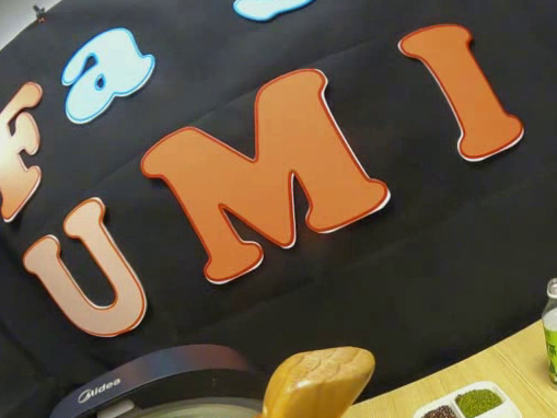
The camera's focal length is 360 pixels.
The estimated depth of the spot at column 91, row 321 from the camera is 0.699 meters.
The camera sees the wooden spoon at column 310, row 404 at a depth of 0.089 meters.
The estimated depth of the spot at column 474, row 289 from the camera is 0.584 meters.
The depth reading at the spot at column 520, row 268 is 0.571 meters.
